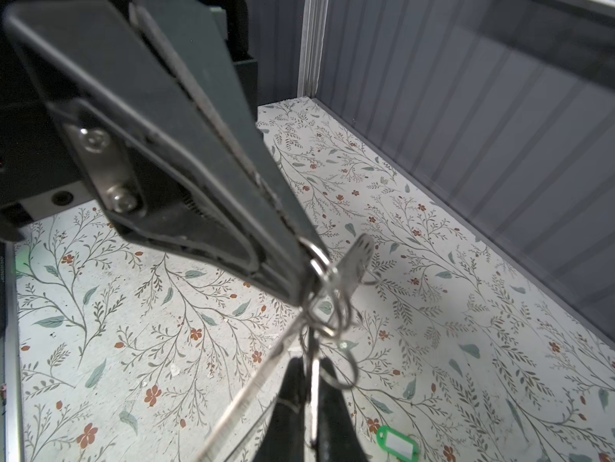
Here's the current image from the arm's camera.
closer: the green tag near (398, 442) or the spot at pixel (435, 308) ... The green tag near (398, 442).
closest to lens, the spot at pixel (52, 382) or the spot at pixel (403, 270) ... The spot at pixel (52, 382).
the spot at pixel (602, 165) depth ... 0.371 metres.
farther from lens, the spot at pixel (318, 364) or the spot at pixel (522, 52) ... The spot at pixel (522, 52).
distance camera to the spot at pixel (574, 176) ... 0.400 metres.
